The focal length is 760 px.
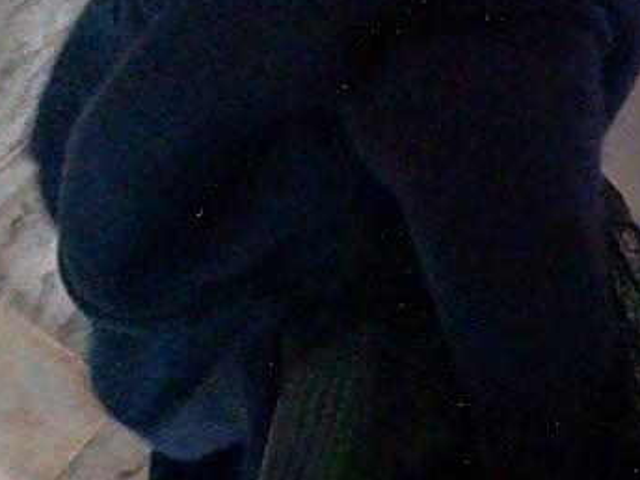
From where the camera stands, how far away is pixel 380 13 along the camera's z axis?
0.202 feet

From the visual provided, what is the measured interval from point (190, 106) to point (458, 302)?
0.097 ft

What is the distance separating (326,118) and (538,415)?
0.031m

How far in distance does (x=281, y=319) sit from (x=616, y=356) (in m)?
0.035

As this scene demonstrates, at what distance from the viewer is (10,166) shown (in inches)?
35.98

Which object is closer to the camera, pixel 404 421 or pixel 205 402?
pixel 404 421

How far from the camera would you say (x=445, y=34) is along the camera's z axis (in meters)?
0.060

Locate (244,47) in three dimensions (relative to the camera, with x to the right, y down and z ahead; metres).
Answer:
(-0.006, -0.016, 0.064)

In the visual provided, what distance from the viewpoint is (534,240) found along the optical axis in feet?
0.185

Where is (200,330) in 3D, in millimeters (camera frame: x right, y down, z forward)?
(-13, 10, 90)

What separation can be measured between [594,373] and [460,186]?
0.70 inches

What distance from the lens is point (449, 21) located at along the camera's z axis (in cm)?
6.0

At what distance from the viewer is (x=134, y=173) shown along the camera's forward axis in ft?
0.245

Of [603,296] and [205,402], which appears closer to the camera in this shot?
[603,296]

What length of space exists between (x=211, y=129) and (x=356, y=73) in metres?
0.015

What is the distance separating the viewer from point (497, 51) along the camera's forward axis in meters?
0.058

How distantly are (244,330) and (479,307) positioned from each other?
0.035 m

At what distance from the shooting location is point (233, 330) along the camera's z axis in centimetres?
8.8

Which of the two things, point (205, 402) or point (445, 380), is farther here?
point (205, 402)

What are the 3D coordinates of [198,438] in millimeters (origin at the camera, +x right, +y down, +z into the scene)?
(-18, 30, 121)

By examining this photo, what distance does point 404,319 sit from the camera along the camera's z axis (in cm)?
6.4
